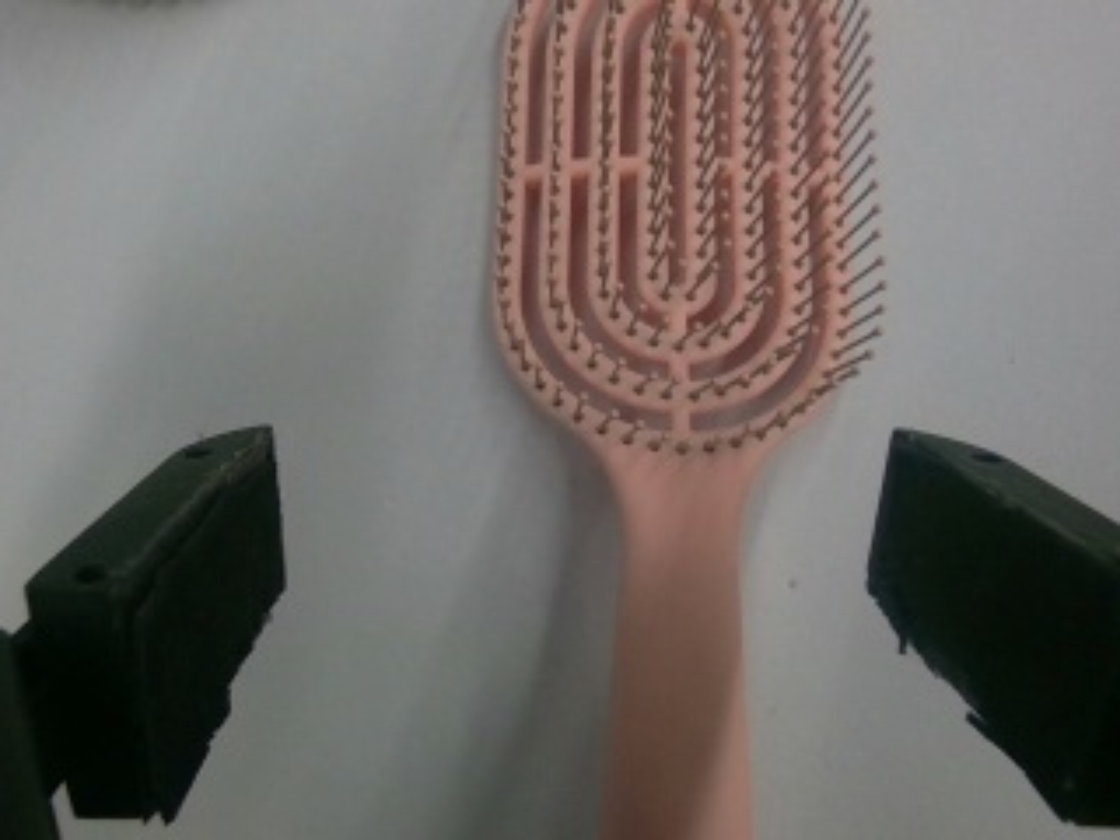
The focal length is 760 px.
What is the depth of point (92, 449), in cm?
16.5
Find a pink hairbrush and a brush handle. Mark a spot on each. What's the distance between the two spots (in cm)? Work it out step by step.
Pink hairbrush: pixel (687, 309), depth ≈ 14.4 cm
Brush handle: pixel (677, 792), depth ≈ 12.5 cm
Offset in the image plane ≈ 8.3 cm
Depth offset = 14.4 − 12.5 = 1.9 cm
Distance = √(offset in the image plane² + depth offset²) = √(8.3² + 1.9²) = 8.5 cm
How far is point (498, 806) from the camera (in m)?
0.149
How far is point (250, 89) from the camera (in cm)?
17.6
